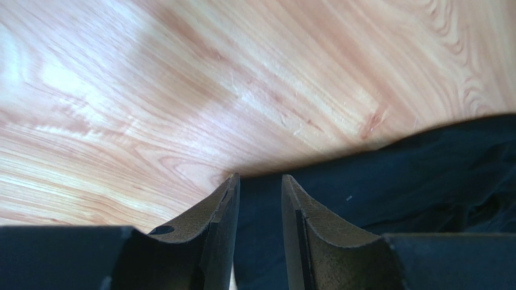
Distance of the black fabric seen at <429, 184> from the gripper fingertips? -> Close to 269mm.
